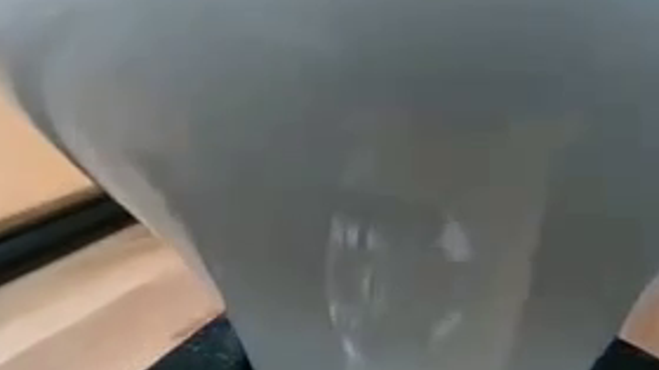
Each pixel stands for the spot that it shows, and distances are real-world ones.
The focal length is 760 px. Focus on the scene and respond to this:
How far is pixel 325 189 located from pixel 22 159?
21.80 inches

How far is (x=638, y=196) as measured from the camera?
0.205ft

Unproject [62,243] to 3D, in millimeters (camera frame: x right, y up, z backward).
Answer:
(-150, -33, -423)

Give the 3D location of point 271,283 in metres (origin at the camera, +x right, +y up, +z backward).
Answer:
(-0.006, -0.009, -0.072)

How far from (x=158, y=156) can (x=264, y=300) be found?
1.8 centimetres

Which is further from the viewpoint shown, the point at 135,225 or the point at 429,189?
the point at 135,225

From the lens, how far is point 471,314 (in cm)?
7.0

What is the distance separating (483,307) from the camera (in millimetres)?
70

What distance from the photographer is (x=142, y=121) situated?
6.3 centimetres

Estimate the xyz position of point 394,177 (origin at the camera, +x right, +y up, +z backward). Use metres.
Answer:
(0.005, 0.001, -0.061)

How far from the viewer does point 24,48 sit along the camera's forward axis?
2.48 inches

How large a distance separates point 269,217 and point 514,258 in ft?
0.07

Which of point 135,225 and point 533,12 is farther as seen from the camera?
point 135,225

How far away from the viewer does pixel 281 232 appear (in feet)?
0.22

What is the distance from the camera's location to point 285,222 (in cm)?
6.7

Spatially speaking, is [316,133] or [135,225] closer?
[316,133]

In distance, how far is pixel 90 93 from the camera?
63mm

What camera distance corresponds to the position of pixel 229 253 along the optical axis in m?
0.07

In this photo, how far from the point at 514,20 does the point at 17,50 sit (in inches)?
1.59
